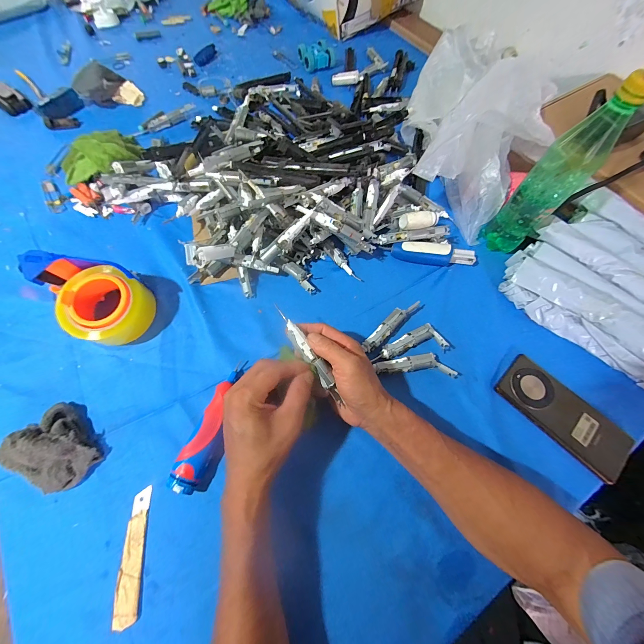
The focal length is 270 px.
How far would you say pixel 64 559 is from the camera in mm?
294

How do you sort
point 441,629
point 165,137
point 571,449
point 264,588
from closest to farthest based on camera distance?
1. point 264,588
2. point 441,629
3. point 571,449
4. point 165,137

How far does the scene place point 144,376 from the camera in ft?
1.226

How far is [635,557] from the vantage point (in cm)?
69.9

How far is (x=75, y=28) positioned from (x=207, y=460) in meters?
1.133

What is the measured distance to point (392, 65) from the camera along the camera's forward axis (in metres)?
0.663

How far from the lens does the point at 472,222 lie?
45.8 centimetres

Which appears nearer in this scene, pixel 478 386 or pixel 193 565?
pixel 193 565

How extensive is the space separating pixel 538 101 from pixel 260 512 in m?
0.706

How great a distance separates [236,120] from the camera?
1.626 feet

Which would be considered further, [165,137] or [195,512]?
[165,137]

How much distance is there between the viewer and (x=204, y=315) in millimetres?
409

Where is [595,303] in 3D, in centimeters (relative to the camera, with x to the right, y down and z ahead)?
(37.8, -2.6, 37.5)

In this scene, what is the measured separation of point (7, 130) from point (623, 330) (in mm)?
1146

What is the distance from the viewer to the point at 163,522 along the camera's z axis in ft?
1.021

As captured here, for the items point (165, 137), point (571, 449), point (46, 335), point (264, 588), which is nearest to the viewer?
point (264, 588)

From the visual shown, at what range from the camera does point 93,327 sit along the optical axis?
350mm

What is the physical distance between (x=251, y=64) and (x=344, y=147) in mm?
470

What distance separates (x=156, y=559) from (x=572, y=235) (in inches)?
26.82

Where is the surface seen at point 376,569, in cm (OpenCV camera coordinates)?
(6.0, 27.3, 29.9)

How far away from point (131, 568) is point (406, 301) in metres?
0.473

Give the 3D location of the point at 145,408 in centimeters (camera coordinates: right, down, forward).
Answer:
(-23.3, 11.4, 35.9)

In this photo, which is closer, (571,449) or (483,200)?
(571,449)
